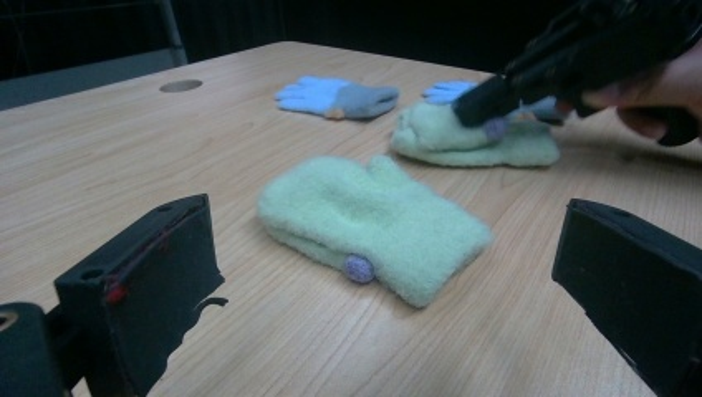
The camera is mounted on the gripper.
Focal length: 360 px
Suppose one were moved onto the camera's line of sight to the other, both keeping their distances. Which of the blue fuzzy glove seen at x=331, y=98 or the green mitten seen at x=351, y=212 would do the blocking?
the green mitten
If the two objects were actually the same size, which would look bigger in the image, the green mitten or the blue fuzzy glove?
the green mitten
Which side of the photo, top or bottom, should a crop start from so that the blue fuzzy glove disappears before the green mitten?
top
